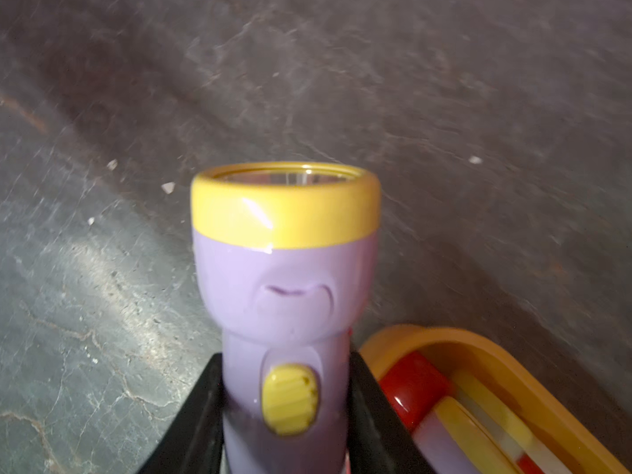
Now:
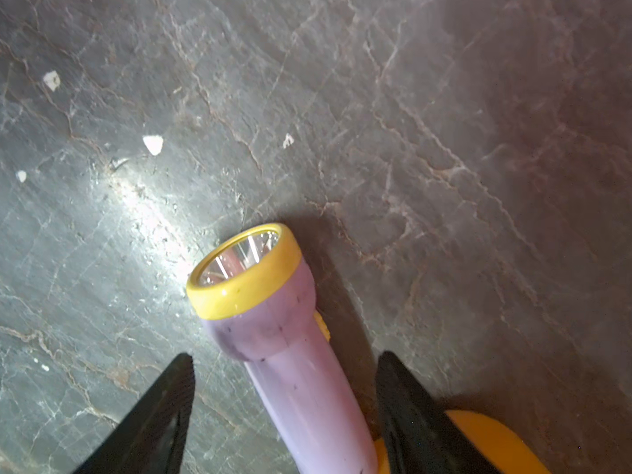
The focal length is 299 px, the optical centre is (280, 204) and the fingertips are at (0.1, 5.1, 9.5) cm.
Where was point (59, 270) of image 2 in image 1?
[109, 279]
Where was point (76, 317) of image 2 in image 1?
[119, 312]
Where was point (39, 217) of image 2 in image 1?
[99, 244]
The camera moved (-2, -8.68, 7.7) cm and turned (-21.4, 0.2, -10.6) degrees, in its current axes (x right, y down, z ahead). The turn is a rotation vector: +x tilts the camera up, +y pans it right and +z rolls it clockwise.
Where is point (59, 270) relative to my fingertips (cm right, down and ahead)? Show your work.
In image 1: (109, 279)
Lens distortion: small
Without the rotation = (109, 279) rotated by (21.4, -0.2, 10.6) degrees = (108, 133)
Disparity in y = 133 - 270 = -137 px
Pixels from centre = 133 - 204 = -71 px
Depth = (focal length * move down - pixels from centre * move ahead) / disparity = (299 * (-8.68) - (-71) * 7.7) / (-137) = (-2595.32 - (-546.7)) / (-137) = -2048.62 / (-137) = 15.0 cm
Right of the camera: about -11.1 cm
Down from the camera: about 3.1 cm
Offset = (right, down, depth) - fingertips = (-11.1, 3.1, 15.0) - (0.1, 5.1, 9.5) = (-11.2, -2.0, 5.5) cm
Between the fingers? no
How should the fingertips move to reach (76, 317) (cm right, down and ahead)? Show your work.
In image 1: (119, 312)
Lens distortion: small
Without the rotation = (119, 312) rotated by (21.4, -0.2, 10.6) degrees = (118, 167)
Disparity in y = 167 - 317 = -150 px
Pixels from centre = 167 - 204 = -37 px
Depth = (focal length * move down - pixels from centre * move ahead) / disparity = (299 * (-8.68) - (-37) * 7.7) / (-150) = (-2595.32 - (-284.9)) / (-150) = -2310.42 / (-150) = 15.4 cm
Right of the camera: about -10.5 cm
Down from the camera: about 5.5 cm
Offset = (right, down, depth) - fingertips = (-10.5, 5.5, 15.4) - (0.1, 5.1, 9.5) = (-10.6, 0.4, 5.9) cm
Between the fingers? no
